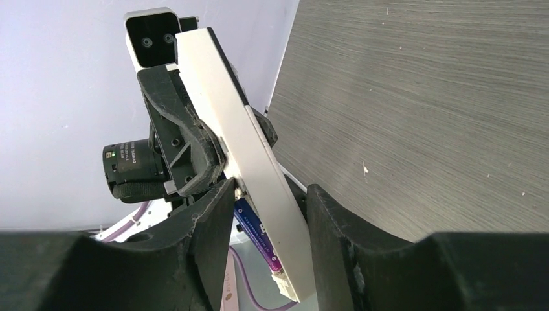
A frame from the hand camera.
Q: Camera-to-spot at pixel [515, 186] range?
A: 291 mm.
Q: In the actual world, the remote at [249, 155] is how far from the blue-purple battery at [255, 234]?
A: 40 mm.
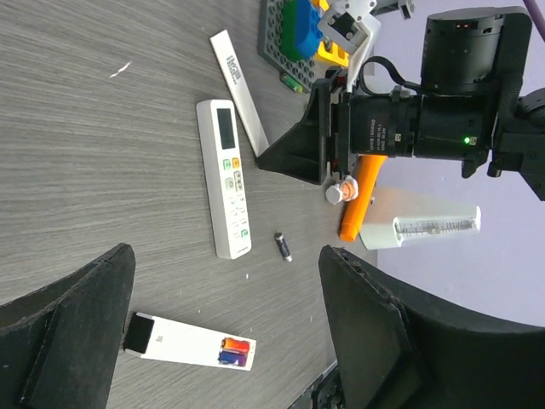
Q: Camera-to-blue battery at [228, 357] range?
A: 337 mm.
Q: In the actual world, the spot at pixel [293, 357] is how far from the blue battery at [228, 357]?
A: 182 mm.
